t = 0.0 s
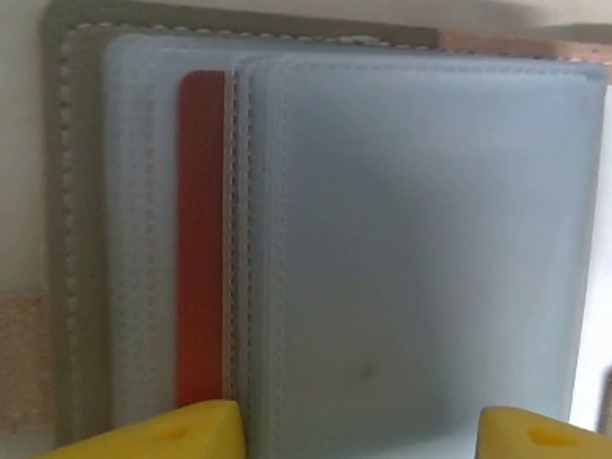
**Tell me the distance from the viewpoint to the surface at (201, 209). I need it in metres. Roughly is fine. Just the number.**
0.09

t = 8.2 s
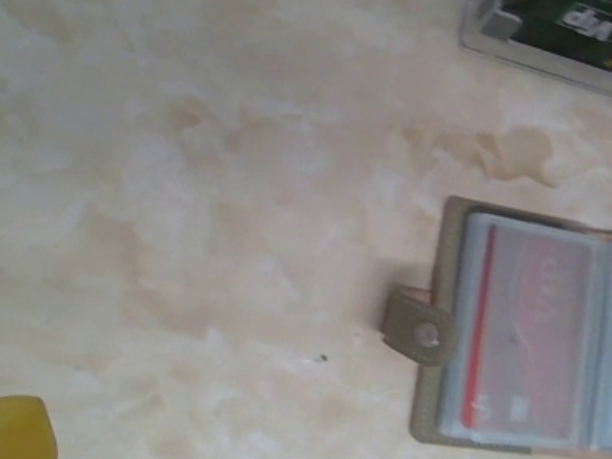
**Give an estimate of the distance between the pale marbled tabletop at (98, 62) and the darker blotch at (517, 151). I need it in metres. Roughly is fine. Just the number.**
0.18

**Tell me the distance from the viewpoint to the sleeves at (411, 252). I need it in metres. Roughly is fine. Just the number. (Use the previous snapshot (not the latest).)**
0.09

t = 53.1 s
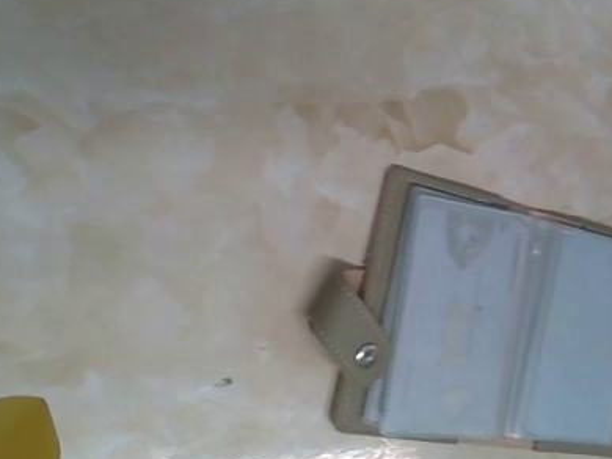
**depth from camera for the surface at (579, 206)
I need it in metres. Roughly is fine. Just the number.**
0.28

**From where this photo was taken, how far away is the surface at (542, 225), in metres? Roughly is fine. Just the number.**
0.26

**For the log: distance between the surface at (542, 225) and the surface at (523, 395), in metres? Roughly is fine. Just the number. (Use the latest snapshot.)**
0.07

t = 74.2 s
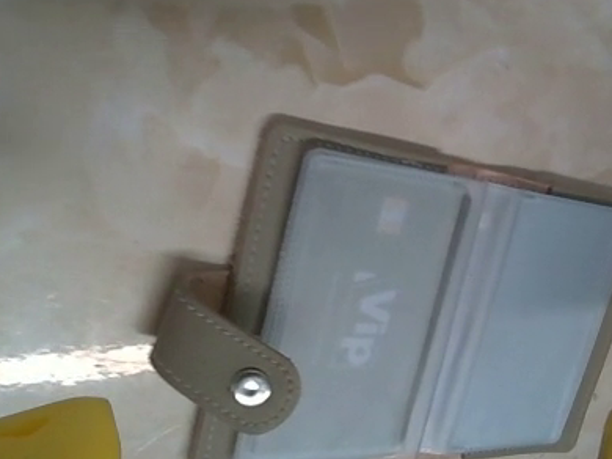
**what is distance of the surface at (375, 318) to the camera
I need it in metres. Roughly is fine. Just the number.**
0.18

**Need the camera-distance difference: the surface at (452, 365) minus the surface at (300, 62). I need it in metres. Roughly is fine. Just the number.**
0.04

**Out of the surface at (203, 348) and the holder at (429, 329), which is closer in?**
surface at (203, 348)

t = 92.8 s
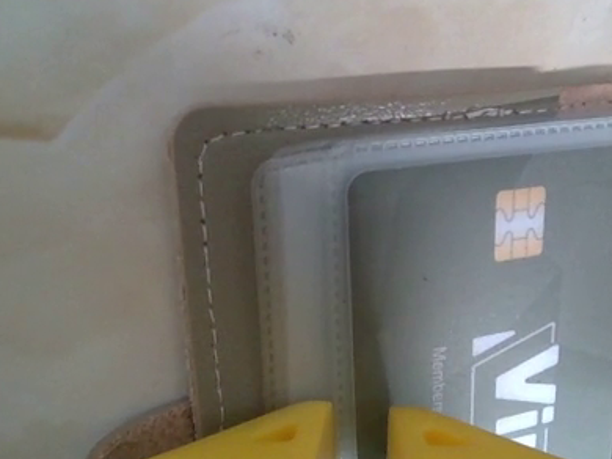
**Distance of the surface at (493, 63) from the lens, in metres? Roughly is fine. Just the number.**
0.09

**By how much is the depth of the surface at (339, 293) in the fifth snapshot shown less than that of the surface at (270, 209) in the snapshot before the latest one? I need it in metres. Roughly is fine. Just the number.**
0.08

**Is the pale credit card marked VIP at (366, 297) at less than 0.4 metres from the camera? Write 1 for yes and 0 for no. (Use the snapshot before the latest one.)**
1

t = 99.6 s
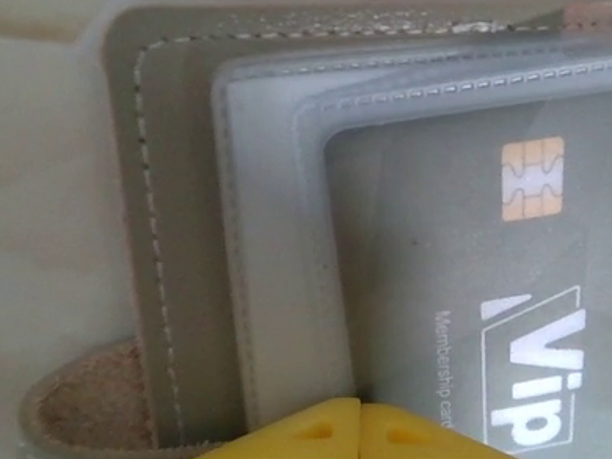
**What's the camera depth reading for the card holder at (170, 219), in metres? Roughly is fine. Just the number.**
0.08

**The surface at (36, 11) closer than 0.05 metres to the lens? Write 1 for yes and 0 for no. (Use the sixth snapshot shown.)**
0

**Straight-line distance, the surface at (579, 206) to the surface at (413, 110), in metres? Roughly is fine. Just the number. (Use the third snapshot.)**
0.10

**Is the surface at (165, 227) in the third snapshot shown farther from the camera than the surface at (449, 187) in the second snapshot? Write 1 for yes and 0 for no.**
0

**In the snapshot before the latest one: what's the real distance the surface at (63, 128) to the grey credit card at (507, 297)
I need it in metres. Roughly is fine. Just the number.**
0.07

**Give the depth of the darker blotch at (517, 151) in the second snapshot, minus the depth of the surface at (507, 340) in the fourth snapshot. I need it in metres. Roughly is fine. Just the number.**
0.07

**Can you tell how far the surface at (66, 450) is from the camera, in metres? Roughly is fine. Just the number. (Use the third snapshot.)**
0.21

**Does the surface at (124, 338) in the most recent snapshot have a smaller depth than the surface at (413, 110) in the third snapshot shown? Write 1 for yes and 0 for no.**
1

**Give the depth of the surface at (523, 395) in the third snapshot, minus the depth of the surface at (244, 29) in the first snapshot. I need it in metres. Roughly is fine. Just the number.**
0.17

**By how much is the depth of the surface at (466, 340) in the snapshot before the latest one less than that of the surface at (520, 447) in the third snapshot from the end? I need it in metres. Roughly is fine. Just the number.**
0.14

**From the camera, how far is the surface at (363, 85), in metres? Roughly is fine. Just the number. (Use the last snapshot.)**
0.07

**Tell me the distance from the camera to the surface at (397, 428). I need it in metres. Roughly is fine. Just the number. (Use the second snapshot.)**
0.26

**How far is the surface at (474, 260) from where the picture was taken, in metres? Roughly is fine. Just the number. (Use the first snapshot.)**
0.10

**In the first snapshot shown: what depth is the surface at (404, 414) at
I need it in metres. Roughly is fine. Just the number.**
0.10

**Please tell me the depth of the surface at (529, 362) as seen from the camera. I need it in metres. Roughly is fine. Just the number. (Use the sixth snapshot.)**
0.09

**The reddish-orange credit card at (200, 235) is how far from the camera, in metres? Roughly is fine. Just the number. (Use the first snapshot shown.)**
0.09

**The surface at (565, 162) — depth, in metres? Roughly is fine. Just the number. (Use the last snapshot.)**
0.08

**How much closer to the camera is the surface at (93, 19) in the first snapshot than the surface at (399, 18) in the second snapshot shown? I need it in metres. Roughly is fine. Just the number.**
0.18

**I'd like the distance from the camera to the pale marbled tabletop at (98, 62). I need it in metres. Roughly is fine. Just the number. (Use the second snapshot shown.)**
0.24

